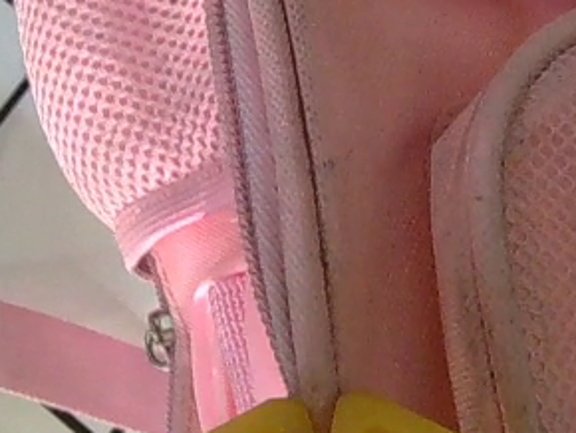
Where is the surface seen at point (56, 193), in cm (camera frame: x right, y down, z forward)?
(-7.9, -0.8, 26.9)

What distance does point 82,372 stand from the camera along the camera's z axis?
26.4cm

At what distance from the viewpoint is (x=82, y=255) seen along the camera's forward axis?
267mm

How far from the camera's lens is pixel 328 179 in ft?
0.327

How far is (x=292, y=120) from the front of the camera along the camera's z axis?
0.320ft

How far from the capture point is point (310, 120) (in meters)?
0.099

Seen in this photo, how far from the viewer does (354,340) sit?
9.9 centimetres

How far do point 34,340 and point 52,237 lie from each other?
0.035m

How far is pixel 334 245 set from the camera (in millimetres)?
98

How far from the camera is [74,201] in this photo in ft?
0.880

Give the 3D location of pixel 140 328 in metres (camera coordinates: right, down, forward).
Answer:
(-0.049, 0.036, 0.263)

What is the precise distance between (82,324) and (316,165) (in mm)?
187

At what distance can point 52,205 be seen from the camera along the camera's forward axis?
0.270 metres

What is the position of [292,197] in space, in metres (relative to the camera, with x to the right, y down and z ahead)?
(0.001, -0.002, 0.096)
